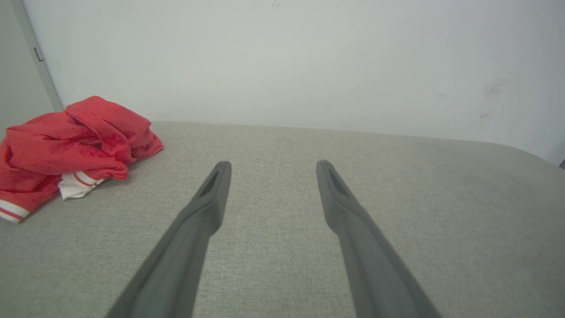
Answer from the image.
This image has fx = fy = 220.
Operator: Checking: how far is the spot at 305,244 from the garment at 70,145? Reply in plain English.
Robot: As the crow flies, the spot at 305,244 to the garment at 70,145 is 29 centimeters.
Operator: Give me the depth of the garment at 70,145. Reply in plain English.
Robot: In camera coordinates, the garment at 70,145 has a depth of 24 centimeters.
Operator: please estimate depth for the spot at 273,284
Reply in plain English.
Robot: Seen from the camera, the spot at 273,284 lies at a depth of 19 centimeters.
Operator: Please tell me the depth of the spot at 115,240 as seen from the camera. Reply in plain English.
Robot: The z-distance from the camera to the spot at 115,240 is 21 centimeters.
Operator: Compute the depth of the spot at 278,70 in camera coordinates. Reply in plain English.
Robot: The spot at 278,70 has a depth from the camera of 61 centimeters.
